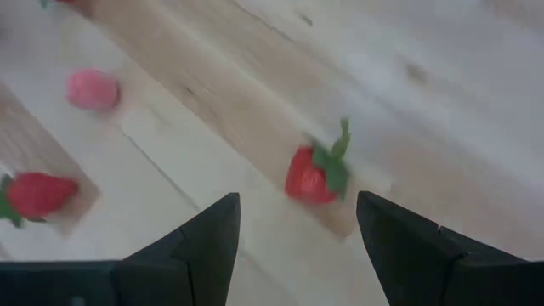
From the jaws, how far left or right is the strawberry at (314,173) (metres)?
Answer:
0.011 m right
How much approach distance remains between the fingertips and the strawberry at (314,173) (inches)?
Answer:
approximately 1.5 in
